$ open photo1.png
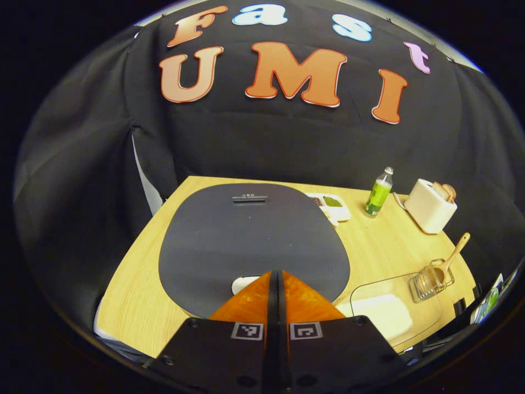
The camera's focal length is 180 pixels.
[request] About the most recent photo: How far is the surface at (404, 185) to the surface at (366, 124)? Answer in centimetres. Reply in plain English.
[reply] That's roughly 45.4cm.
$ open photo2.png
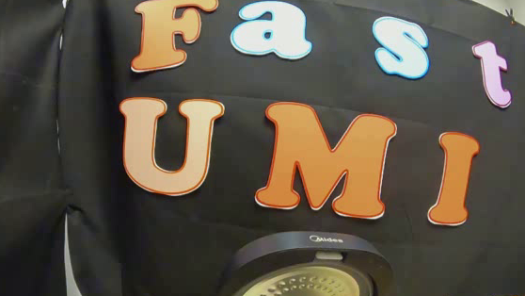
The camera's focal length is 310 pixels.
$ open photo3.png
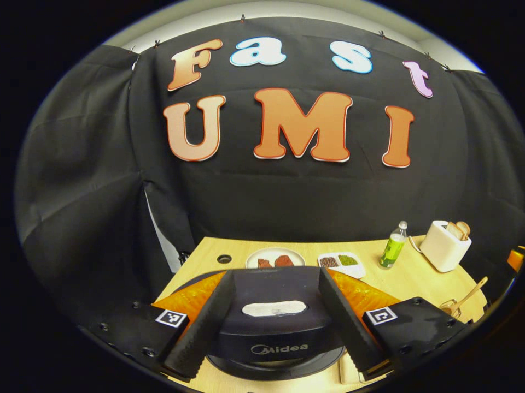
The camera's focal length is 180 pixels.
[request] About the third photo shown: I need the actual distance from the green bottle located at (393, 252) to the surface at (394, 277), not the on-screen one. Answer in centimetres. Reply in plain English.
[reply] Best guess: 10.7cm.
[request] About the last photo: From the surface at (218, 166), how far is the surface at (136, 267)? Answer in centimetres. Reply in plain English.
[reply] My estimate is 76.1cm.
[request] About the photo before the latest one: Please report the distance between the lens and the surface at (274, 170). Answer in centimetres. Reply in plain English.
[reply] Around 81.3cm.
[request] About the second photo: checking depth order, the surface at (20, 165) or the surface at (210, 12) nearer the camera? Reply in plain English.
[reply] The surface at (20, 165) is closer to the camera.
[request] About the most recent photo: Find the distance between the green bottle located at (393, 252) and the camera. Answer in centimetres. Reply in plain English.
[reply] Roughly 43.9cm.
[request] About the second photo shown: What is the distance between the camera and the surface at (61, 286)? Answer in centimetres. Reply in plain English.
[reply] 76.9cm from the camera.
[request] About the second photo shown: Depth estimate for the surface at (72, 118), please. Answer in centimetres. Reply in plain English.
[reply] Around 85.5cm.
